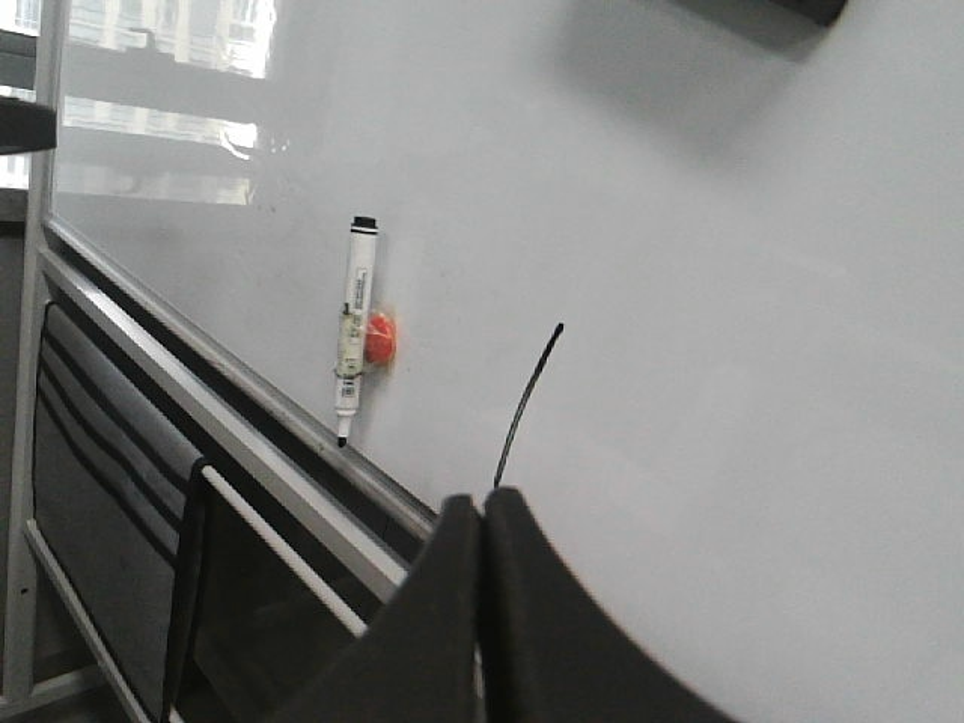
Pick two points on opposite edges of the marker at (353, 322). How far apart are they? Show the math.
Actual span ~ 14.2 cm
Edges: (340, 446), (365, 217)
Apparent span = sqrt((365 - 340)**2 + (446 - 217)**2) = 230 px
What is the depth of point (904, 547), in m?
0.250
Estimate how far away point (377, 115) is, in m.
0.429
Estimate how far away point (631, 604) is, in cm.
32.9
